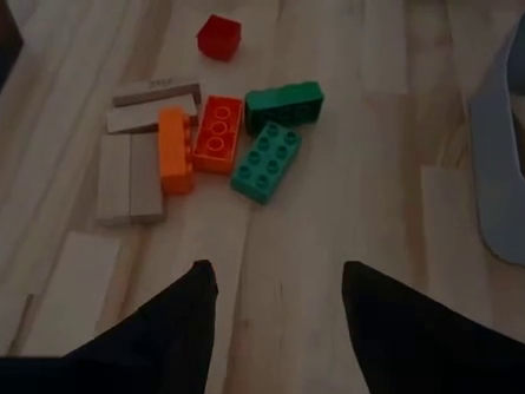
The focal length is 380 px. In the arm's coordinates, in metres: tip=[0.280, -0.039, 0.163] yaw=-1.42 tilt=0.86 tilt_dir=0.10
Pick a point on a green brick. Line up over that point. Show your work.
Green brick: at (262, 166)
Where the gripper would land: (250, 366)
Error right in the image ≈ 0.009 m
Error up in the image ≈ 0.143 m
Image right, in the arm's axes = (cos(yaw), sin(yaw)) = (cos(-1.42), sin(-1.42)) = (0.150, -0.989)
Image up, in the arm's axes = (-sin(yaw), cos(yaw)) = (0.989, 0.150)
Move = error right * image right + error up * image up = 0.009 * (0.150, -0.989) + 0.143 * (0.989, 0.150) = (0.143, 0.013) m
Goal = tip + move = (0.280, -0.039) + (0.143, 0.013) = (0.423, -0.026) m
Distance to move = sqrt(0.143^2 + 0.013^2) = 0.144 m
Lined up to begin with (within 0.02 m)? 0.144 >= 0.02, so no
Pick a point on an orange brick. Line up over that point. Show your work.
Orange brick: at (176, 166)
Where the gripper would land: (250, 366)
Error right in the image ≈ -0.057 m
Error up in the image ≈ 0.134 m
Image right, in the arm's axes = (cos(yaw), sin(yaw)) = (cos(-1.42), sin(-1.42)) = (0.150, -0.989)
Image up, in the arm's axes = (-sin(yaw), cos(yaw)) = (0.989, 0.150)
Move = error right * image right + error up * image up = -0.057 * (0.150, -0.989) + 0.134 * (0.989, 0.150) = (0.124, 0.076) m
Goal = tip + move = (0.280, -0.039) + (0.124, 0.076) = (0.404, 0.037) m
Distance to move = sqrt(0.124^2 + 0.076^2) = 0.145 m
Lined up to begin with (within 0.02 m)? 0.145 >= 0.02, so no
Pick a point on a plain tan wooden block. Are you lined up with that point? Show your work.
Plain tan wooden block: at (131, 119)
Where the gripper would land: (250, 366)
Error right in the image ≈ -0.101 m
Error up in the image ≈ 0.190 m
Image right, in the arm's axes = (cos(yaw), sin(yaw)) = (cos(-1.42), sin(-1.42)) = (0.150, -0.989)
Image up, in the arm's axes = (-sin(yaw), cos(yaw)) = (0.989, 0.150)
Move = error right * image right + error up * image up = -0.101 * (0.150, -0.989) + 0.190 * (0.989, 0.150) = (0.173, 0.128) m
Goal = tip + move = (0.280, -0.039) + (0.173, 0.128) = (0.453, 0.089) m
Distance to move = sqrt(0.173^2 + 0.128^2) = 0.215 m
Lined up (within 0.02 m)? 0.215 >= 0.02, so no
